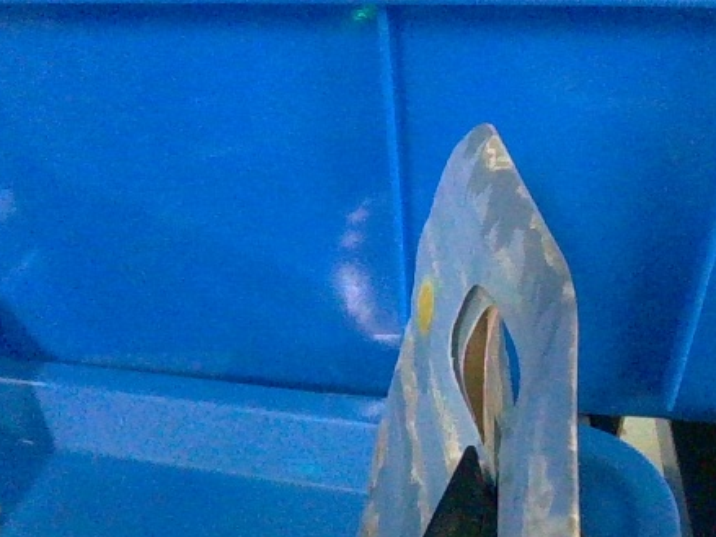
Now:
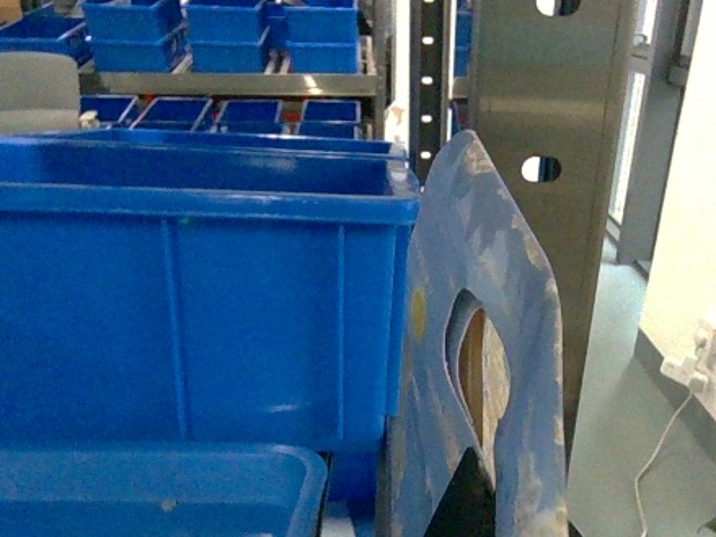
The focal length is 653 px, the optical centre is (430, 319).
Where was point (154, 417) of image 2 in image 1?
[363, 353]
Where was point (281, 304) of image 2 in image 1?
[605, 180]
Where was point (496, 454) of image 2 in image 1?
on the gripper
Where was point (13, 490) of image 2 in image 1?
[171, 446]
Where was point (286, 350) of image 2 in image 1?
[600, 263]
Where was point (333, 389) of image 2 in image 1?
[673, 330]
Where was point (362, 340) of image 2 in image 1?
out of view
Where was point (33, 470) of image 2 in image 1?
[194, 423]
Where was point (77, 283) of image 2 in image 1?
[227, 135]
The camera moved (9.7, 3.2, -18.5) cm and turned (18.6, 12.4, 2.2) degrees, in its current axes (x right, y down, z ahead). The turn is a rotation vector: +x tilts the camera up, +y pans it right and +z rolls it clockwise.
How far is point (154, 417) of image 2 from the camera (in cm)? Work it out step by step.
Same point in image 1: (363, 353)
Lens distortion: small
With the camera's turn undone = (363, 353) rotated by (-18.6, -12.4, -2.2) degrees = (208, 592)
Disparity in y = 592 − 417 = 175 px
Pixels from centre = 592 − 319 = 273 px
Depth = (focal length × move down − pixels from centre × move ahead) ÷ disparity = (653 × 3.2 − 273 × (-18.5)) ÷ 175 = (2089.6 − (-5050.5)) ÷ 175 = 7140.1 ÷ 175 = 40.8 cm
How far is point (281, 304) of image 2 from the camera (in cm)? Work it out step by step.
Same point in image 1: (605, 180)
Lens distortion: small
With the camera's turn undone = (605, 180) rotated by (-18.6, -12.4, -2.2) degrees = (456, 392)
Disparity in x = 456 − 281 = 175 px
Pixels from centre = 456 − 430 = 26 px
Depth = (focal length × move right − pixels from centre × move ahead) ÷ disparity = (653 × 9.7 − 26 × (-18.5)) ÷ 175 = (6334.1 − (-481)) ÷ 175 = 6815.1 ÷ 175 = 38.9 cm
